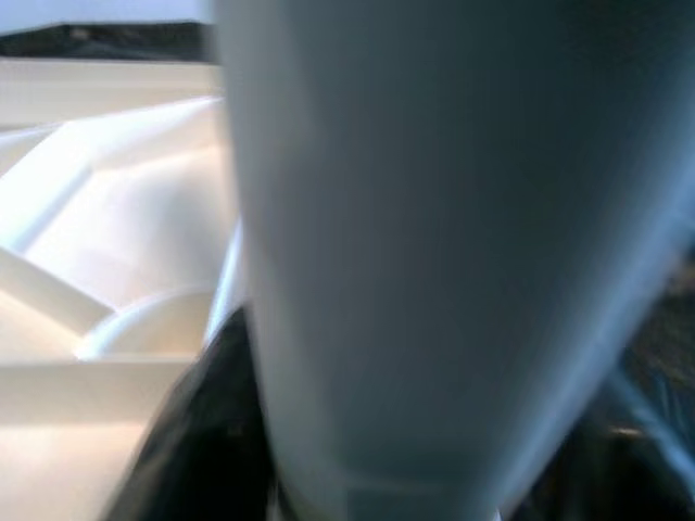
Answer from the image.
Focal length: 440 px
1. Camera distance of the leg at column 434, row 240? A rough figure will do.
The camera is 5 cm from the leg at column 434, row 240.
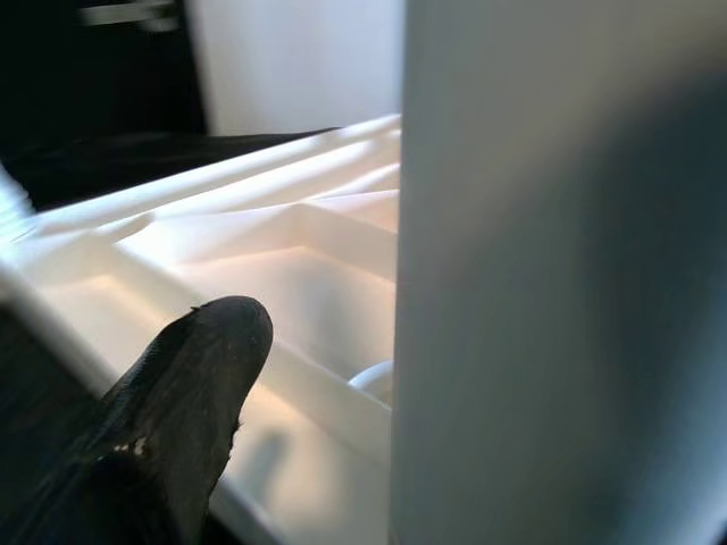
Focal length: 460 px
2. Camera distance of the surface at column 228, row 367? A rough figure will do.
The camera is 8 cm from the surface at column 228, row 367.
